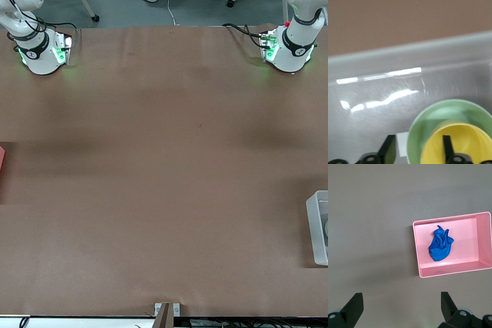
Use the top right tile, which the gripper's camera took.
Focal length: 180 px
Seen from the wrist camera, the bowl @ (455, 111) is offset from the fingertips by 46mm to the right.
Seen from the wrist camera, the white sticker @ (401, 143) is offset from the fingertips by 31mm to the left.
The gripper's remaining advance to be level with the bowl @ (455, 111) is 74mm.
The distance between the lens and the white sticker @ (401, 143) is 264mm.
